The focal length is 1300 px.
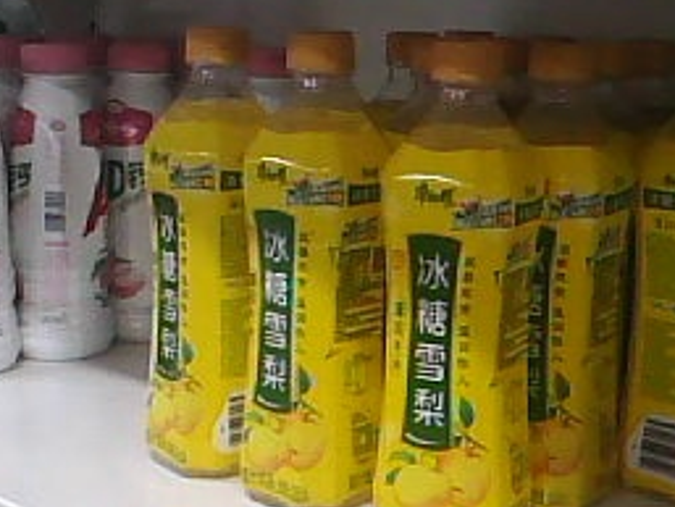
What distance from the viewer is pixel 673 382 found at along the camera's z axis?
589 millimetres

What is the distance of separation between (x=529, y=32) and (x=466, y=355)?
295 mm

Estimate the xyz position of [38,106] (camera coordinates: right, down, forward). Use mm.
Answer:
(-177, -87, 799)

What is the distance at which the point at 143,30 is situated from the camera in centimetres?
100.7

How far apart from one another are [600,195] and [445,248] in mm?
84

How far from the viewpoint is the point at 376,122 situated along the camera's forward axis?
0.60 m

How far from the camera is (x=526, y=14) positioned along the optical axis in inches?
29.97

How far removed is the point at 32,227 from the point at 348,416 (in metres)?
0.30

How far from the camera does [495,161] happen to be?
20.44 inches

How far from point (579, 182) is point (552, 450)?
120 millimetres

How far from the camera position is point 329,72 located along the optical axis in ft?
1.87

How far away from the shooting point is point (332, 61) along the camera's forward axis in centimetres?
56.9

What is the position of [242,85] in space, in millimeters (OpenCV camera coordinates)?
(-43, -78, 616)

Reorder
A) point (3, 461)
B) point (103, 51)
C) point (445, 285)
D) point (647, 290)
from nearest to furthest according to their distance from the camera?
1. point (445, 285)
2. point (647, 290)
3. point (3, 461)
4. point (103, 51)

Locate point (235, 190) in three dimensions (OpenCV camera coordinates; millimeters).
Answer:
(-46, -28, 598)

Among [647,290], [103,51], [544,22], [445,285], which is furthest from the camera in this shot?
[103,51]

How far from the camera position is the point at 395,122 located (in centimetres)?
60.1

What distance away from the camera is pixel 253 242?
585 millimetres

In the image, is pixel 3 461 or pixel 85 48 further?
pixel 85 48

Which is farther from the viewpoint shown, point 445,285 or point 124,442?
point 124,442

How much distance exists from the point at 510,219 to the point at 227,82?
0.549ft

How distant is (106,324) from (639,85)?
1.229 ft
